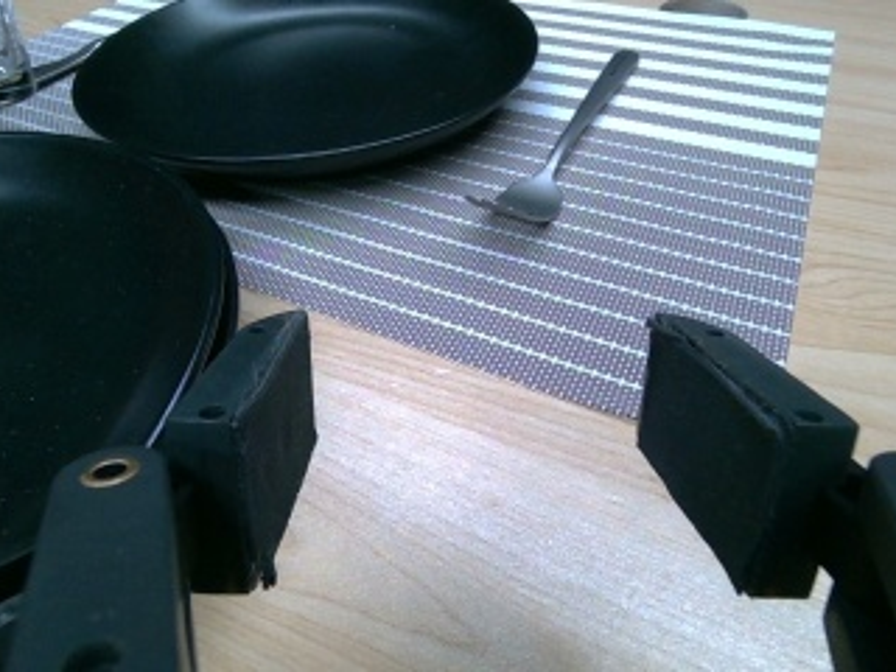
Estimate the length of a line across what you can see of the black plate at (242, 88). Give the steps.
True size ≈ 19.2 cm
Opposite edges: (74, 88), (513, 88)
Apparent size = 513 - 74 = 439 px
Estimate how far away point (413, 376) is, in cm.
17.9
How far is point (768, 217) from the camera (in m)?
0.222
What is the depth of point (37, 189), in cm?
21.1
